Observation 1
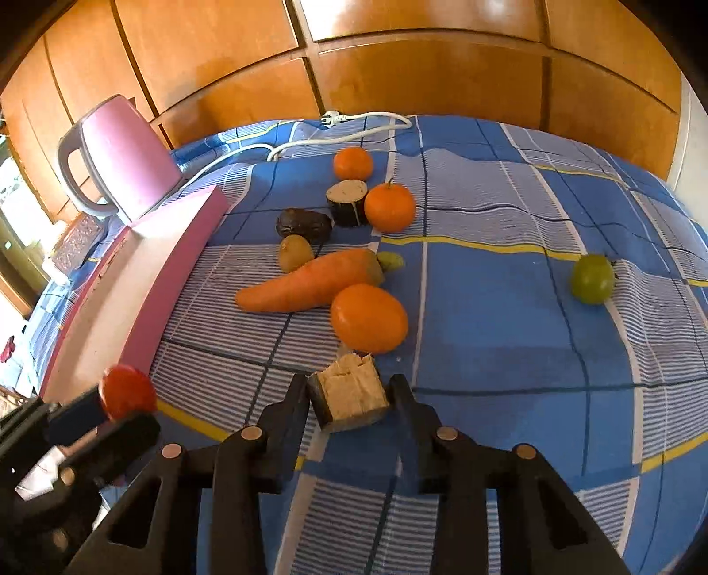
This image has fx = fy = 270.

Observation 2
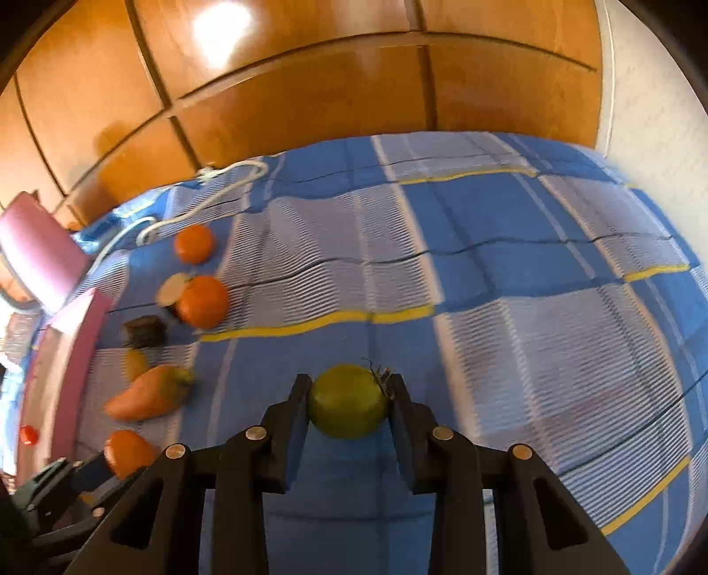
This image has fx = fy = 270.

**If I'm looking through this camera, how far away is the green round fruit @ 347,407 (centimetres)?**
Maybe 9.6 centimetres.

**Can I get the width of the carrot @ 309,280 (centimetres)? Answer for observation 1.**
The carrot @ 309,280: about 2.5 centimetres.

